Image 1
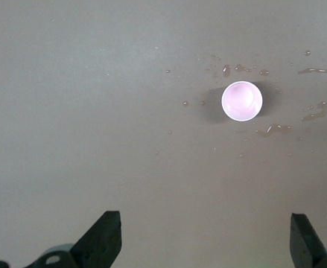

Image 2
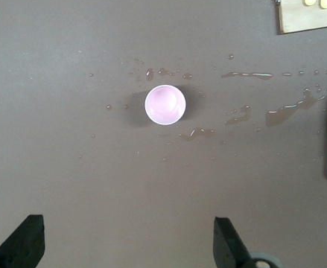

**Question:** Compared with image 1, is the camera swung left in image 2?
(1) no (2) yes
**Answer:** 1

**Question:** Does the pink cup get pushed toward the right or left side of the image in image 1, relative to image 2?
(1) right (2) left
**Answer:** 1

